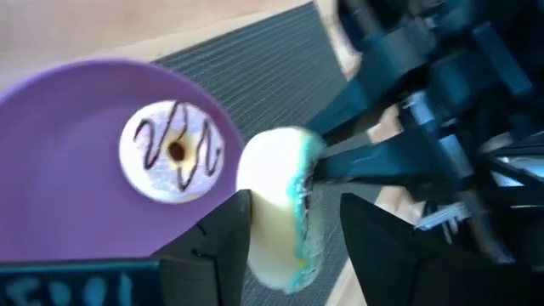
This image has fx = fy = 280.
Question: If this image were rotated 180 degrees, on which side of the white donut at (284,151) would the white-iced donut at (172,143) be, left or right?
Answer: right

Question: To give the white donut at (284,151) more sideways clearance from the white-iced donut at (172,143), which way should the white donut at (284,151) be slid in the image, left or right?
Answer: right

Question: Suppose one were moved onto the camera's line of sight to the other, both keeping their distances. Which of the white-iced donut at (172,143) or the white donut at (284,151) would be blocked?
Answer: the white-iced donut

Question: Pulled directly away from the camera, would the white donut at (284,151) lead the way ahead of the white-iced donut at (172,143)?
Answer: no

